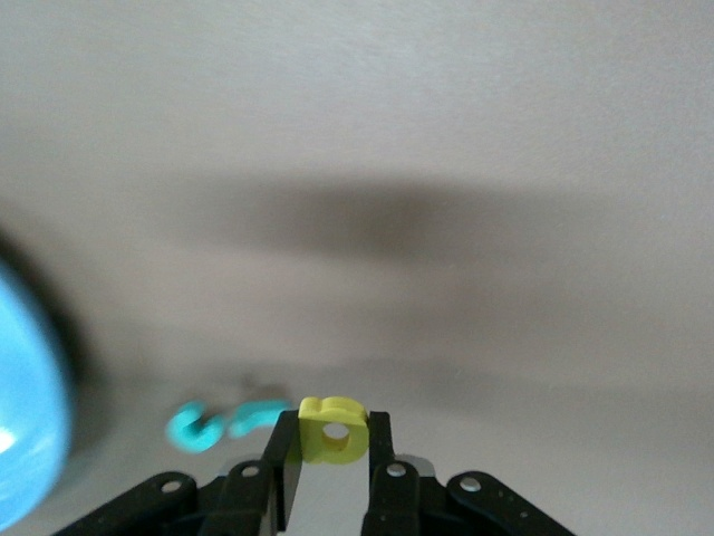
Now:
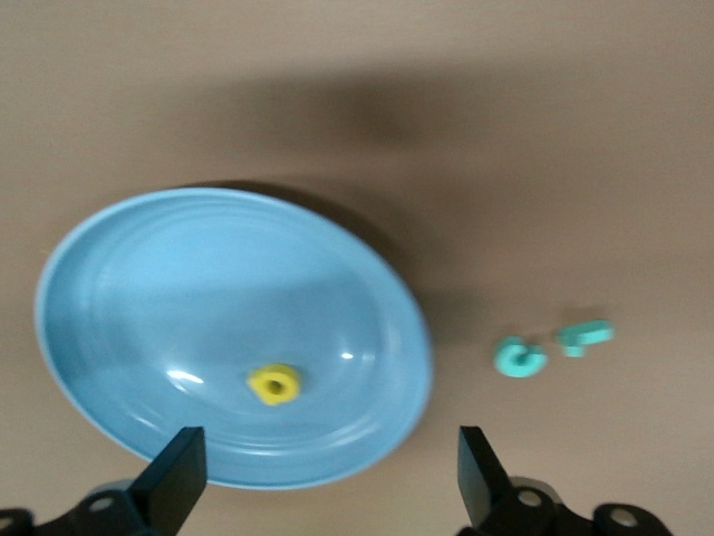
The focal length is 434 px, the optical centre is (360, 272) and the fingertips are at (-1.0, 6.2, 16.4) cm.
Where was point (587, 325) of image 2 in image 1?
[261, 404]
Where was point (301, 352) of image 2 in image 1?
out of view
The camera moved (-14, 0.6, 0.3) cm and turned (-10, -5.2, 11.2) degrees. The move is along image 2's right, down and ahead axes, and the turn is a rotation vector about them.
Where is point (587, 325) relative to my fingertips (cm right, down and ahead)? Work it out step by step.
Match in image 1: (261, 404)
Lens distortion: small
Without the rotation = (261, 404) rotated by (10, 5.2, -11.2) degrees = (323, 336)
Disparity in x = 323 - 587 = -264 px
Pixels from centre = 323 - 360 = -37 px
Depth = (focal length × move right - pixels from centre × move ahead) / disparity = (434 × (-14) - (-37) × 0.3) / (-264) = (-6076 - (-11.1)) / (-264) = -6064.9 / (-264) = 23.0 cm
Right of the camera = (x - centre x) × depth / focal length = (587 - 360) × 23.0 / 434 = 12.0 cm
Down from the camera = (y - centre y) × depth / focal length = (325 - 272) × 23.0 / 434 = 2.8 cm
From the fingertips = (right, down, depth) - fingertips = (12.0, 2.8, 23.0) - (-1.0, 6.2, 16.4) = (13.0, -3.4, 6.6) cm
Between the fingers? no
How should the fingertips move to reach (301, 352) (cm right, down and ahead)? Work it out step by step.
Match in image 1: out of view, so can't triangulate
Estimated depth ≈ 24.2 cm
Right of the camera = (x - centre x) × depth / focal length = (301 - 360) × 24.2 / 434 = -3.3 cm
Down from the camera = (y - centre y) × depth / focal length = (352 - 272) × 24.2 / 434 = 4.5 cm
From the fingertips = (right, down, depth) - fingertips = (-3.3, 4.5, 24.2) - (-1.0, 6.2, 16.4) = (-2.3, -1.7, 7.8) cm
Between the fingers? no
